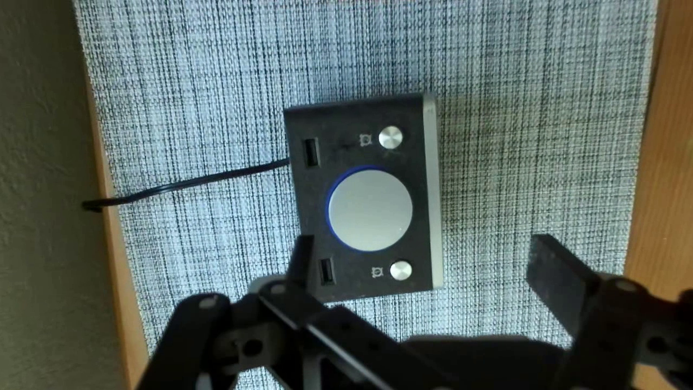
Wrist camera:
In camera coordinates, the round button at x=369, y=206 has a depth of 18 cm.
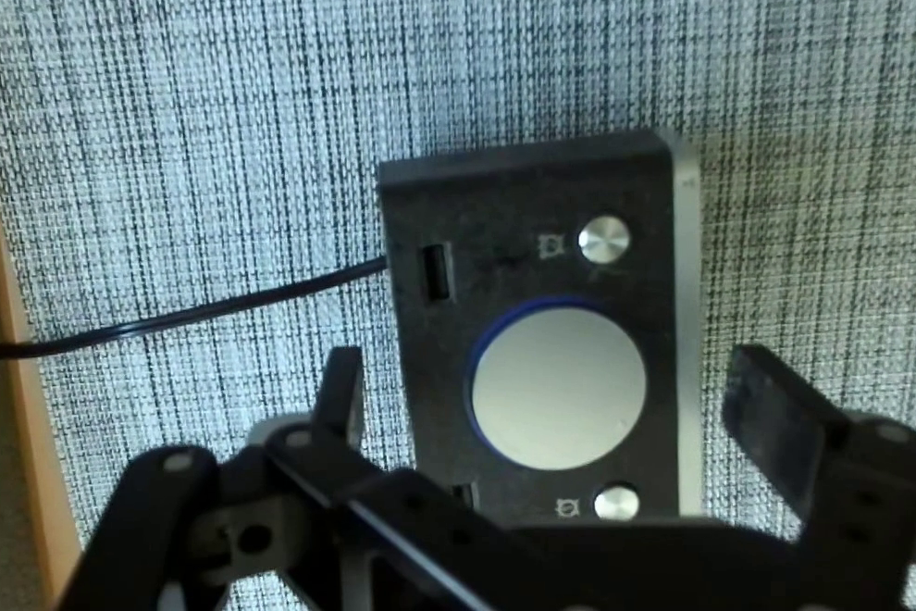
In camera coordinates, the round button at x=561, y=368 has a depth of 14 cm.
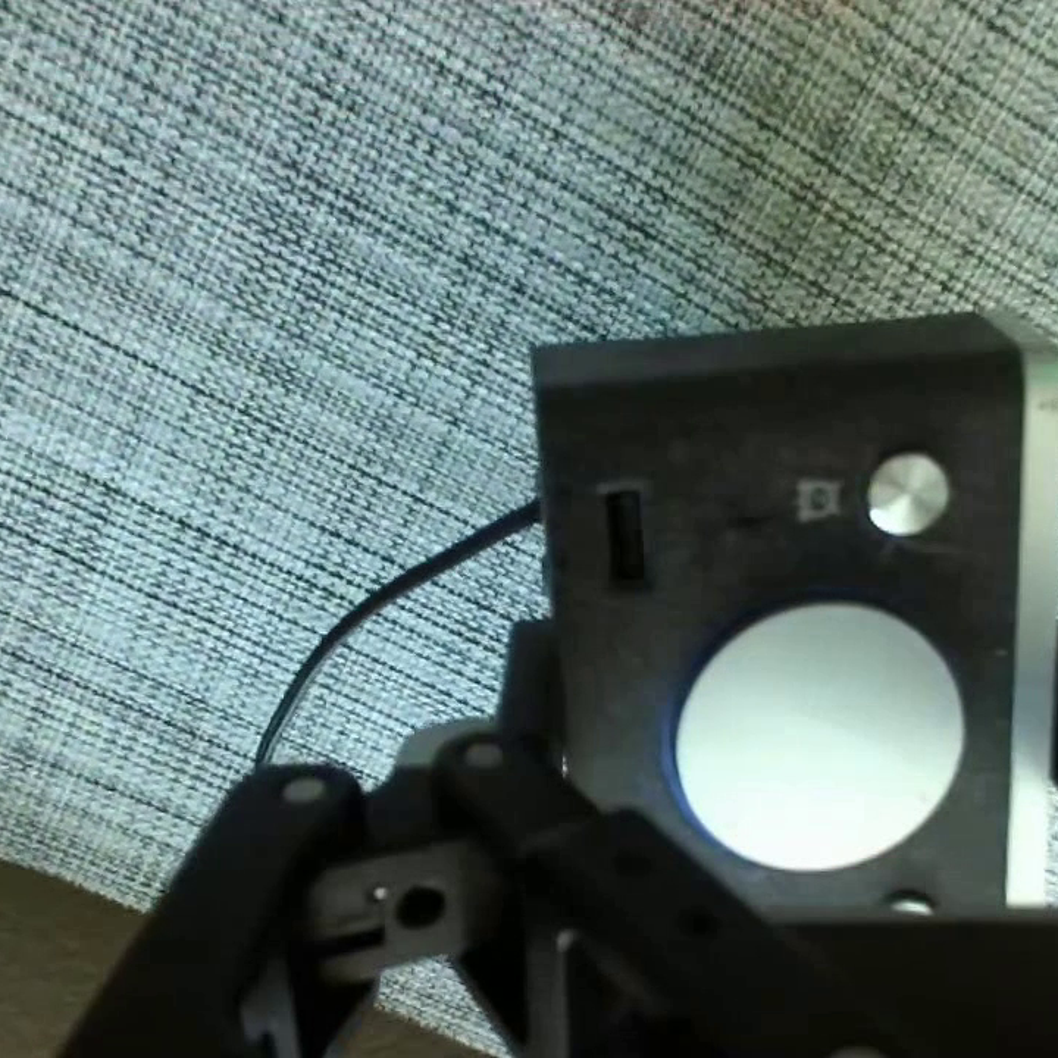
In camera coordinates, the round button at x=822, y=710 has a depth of 14 cm.
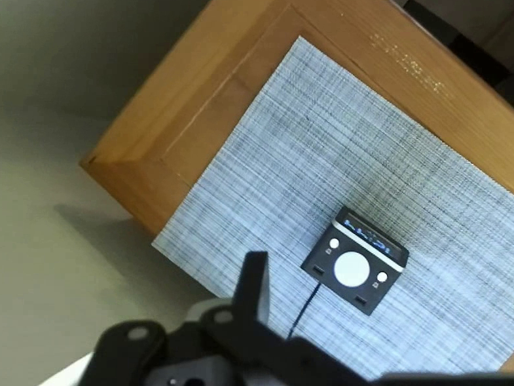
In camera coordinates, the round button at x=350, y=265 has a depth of 53 cm.
